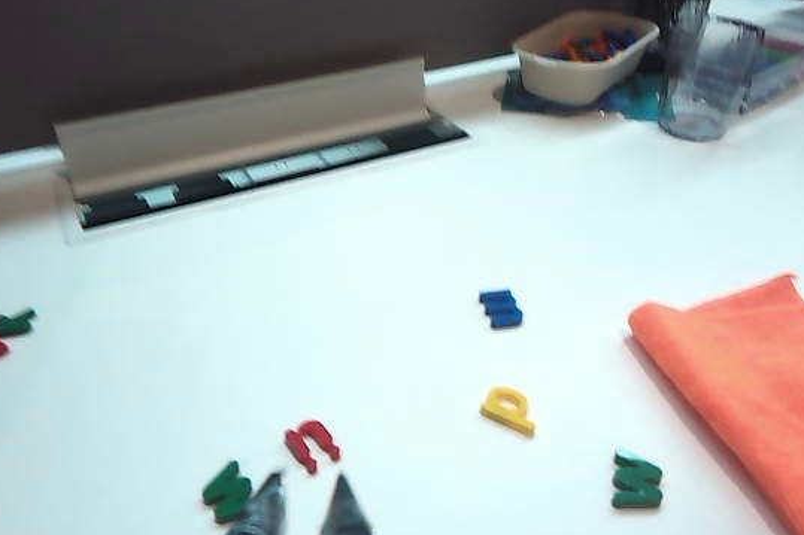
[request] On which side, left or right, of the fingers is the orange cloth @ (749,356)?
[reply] My answer: right.
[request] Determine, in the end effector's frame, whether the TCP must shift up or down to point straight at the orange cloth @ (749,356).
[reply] It's down.
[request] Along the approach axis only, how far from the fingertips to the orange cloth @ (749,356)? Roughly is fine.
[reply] 25 centimeters or so.
